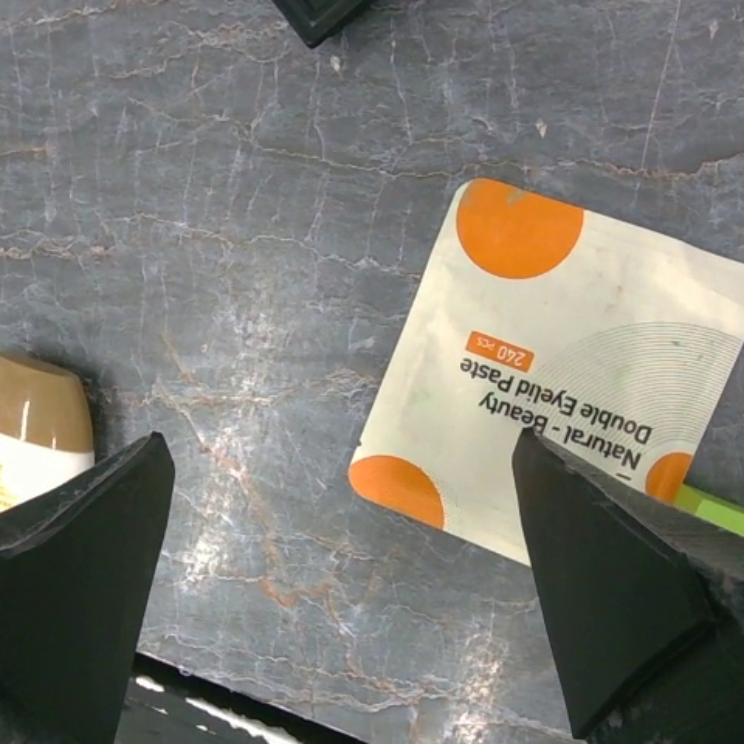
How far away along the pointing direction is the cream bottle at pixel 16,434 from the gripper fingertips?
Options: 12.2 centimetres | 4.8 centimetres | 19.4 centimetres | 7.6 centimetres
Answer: 4.8 centimetres
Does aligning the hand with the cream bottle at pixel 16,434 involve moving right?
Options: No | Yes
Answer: No
